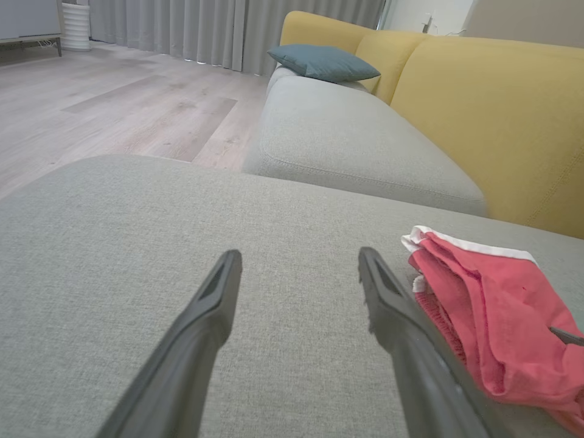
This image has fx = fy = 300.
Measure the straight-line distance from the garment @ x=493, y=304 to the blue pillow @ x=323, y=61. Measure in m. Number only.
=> 1.64
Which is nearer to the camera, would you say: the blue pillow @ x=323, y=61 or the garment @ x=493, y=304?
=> garment
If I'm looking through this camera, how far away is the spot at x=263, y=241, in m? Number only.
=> 0.29
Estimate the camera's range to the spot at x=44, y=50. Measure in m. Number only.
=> 2.43
